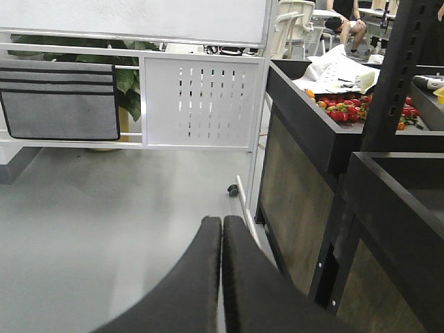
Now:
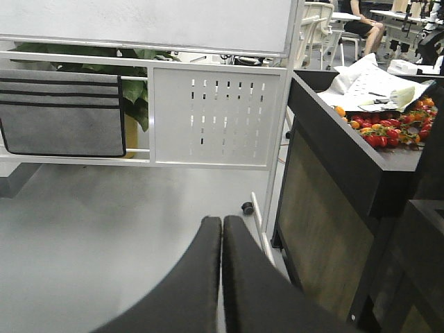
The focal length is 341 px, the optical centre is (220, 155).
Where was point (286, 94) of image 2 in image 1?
[264, 81]
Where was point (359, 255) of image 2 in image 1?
[323, 211]
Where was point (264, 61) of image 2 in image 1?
[244, 51]
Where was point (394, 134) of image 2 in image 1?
[354, 110]
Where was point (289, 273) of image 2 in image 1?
[271, 245]
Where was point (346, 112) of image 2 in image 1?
[315, 95]
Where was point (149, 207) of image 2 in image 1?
[141, 191]
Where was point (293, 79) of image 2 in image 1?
[270, 67]
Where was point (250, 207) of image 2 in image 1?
[236, 189]
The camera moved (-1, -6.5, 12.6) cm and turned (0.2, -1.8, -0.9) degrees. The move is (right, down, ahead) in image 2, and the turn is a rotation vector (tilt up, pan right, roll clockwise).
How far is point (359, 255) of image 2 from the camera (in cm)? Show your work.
Match in image 1: (323, 211)
Lens distortion: small
Without the rotation = (323, 211) rotated by (-0.2, 1.8, 0.9) degrees = (334, 215)
Disparity in y = 215 - 255 = -40 px
Pixels from centre = 215 - 155 = 60 px
Depth = (focal length * move down - pixels from centre * move ahead) / disparity = (341 * (-6.5) - 60 * 12.6) / (-40) = (-2216.5 - 756) / (-40) = -2972.5 / (-40) = 74.3 cm
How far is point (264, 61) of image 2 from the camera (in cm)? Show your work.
Match in image 1: (244, 51)
Lens distortion: small
Without the rotation = (244, 51) rotated by (-0.2, 1.8, 0.9) degrees = (256, 52)
Disparity in y = 52 - 61 = -9 px, too small to triangulate
Depth: about 115.1 cm
